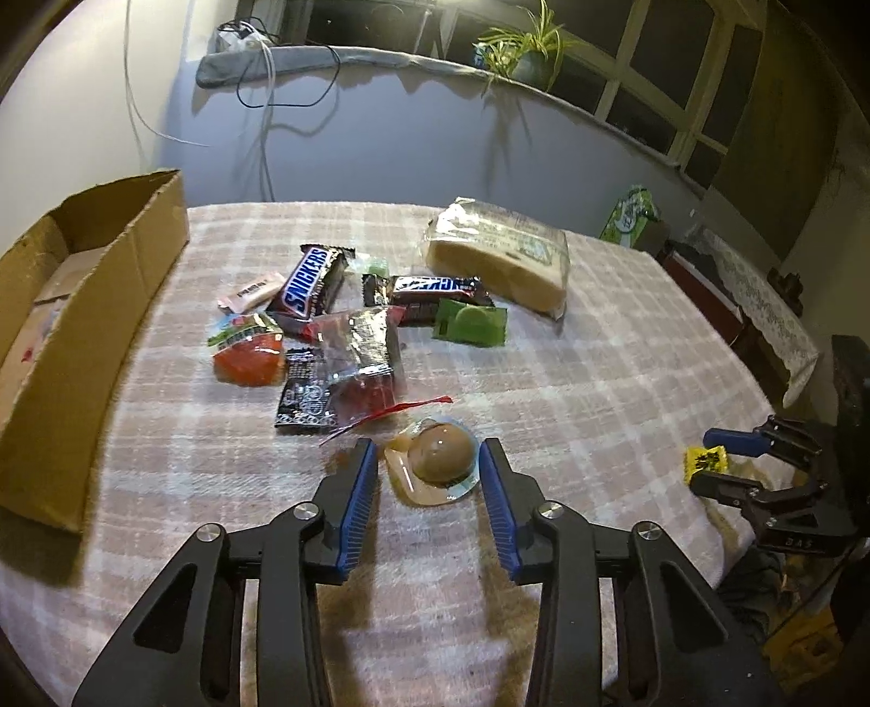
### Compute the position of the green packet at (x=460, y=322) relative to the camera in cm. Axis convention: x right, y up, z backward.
1.9, 2.3, -19.8

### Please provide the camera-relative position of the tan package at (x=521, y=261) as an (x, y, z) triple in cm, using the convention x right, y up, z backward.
6.7, 7.4, -23.2

